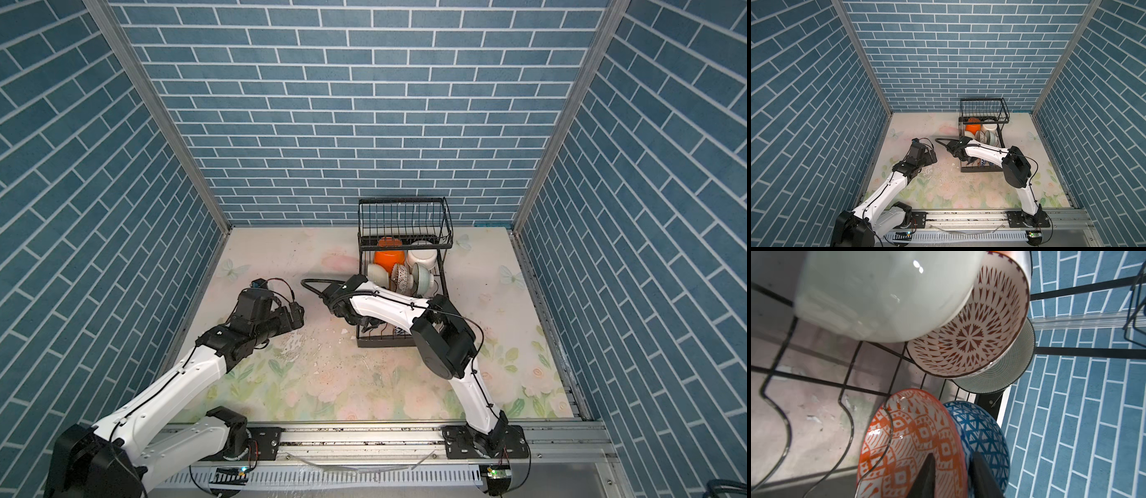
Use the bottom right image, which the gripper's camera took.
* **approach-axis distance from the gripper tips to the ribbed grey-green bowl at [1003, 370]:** 0.097 m
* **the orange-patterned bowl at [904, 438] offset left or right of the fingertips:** 0.046 m left
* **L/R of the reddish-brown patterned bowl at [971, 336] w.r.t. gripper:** right
